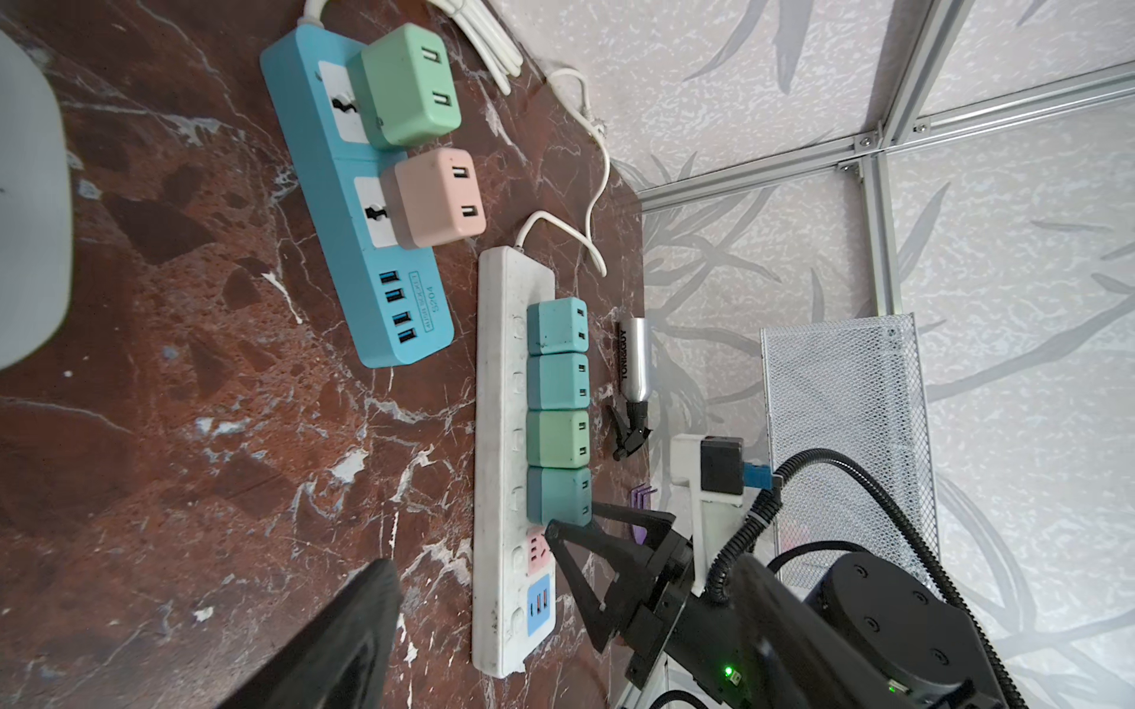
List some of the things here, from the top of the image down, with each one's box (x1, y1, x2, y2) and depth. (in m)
- white cable: [429, 0, 523, 95]; 0.334 m
- green charger: [347, 23, 461, 150]; 0.190 m
- blue power strip: [261, 25, 454, 368]; 0.224 m
- pink charger: [380, 148, 487, 249]; 0.203 m
- white power strip: [472, 246, 556, 678]; 0.299 m
- white metal mesh panel: [761, 314, 938, 588]; 0.566 m
- silver bottle: [618, 316, 651, 404]; 0.584 m
- green charger: [527, 409, 589, 469]; 0.313 m

